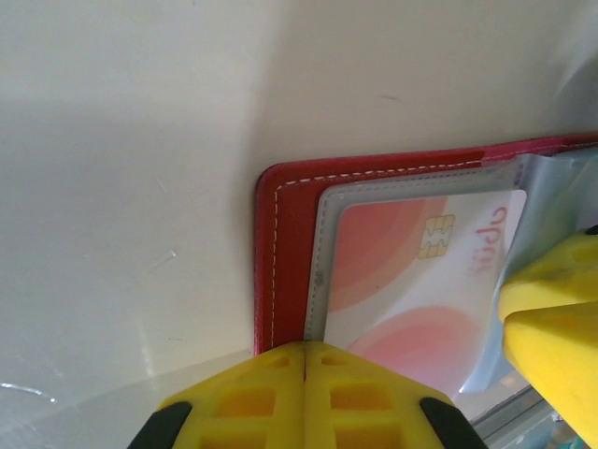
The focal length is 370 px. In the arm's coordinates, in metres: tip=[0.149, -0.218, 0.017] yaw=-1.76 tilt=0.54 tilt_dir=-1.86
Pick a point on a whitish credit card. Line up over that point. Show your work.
Whitish credit card: at (403, 280)
Going straight down, the gripper lands at: (298, 351)
Error right in the picture ≈ 0.027 m
Error up in the picture ≈ 0.016 m
Picture right, in the arm's axes = (cos(yaw), sin(yaw)) = (cos(-1.76), sin(-1.76)) = (-0.188, -0.982)
Picture up, in the arm's axes = (-sin(yaw), cos(yaw)) = (0.982, -0.188)
Move = error right * picture right + error up * picture up = 0.027 * (-0.188, -0.982) + 0.016 * (0.982, -0.188) = (0.011, -0.030) m
Target = tip + move = (0.149, -0.218) + (0.011, -0.030) = (0.160, -0.248) m
Distance to move = sqrt(0.011^2 + (-0.030)^2) = 0.032 m
Lined up before moving (within 0.02 m)? 0.032 >= 0.02, so no
